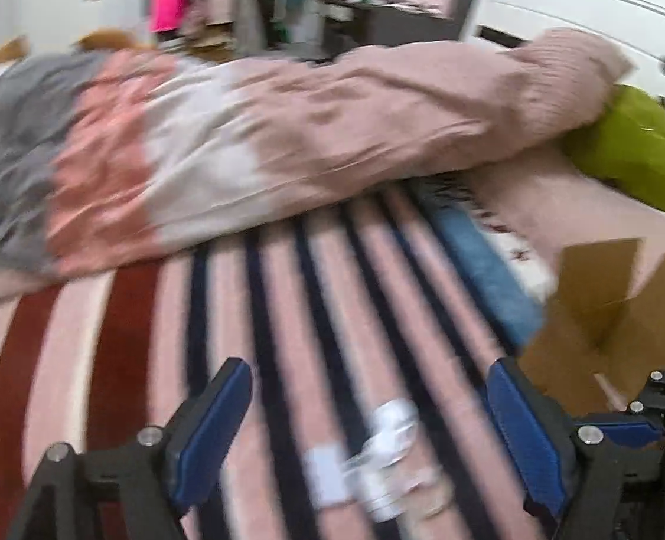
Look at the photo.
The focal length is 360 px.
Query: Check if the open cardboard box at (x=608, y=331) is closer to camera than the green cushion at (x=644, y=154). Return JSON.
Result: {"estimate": true}
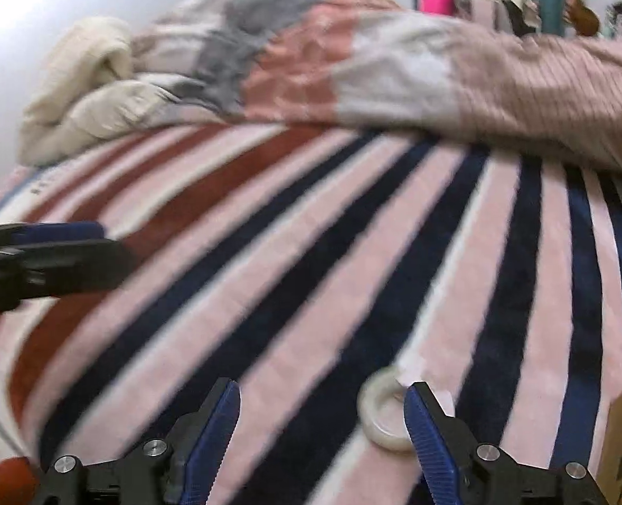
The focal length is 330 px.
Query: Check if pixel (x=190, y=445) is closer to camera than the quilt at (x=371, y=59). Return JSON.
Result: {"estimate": true}
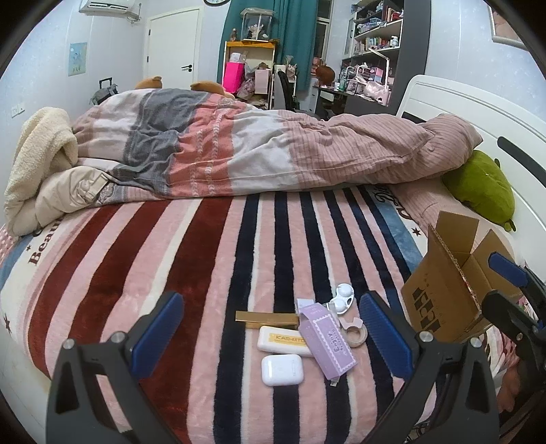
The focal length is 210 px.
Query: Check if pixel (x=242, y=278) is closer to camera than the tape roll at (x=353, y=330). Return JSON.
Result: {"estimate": false}
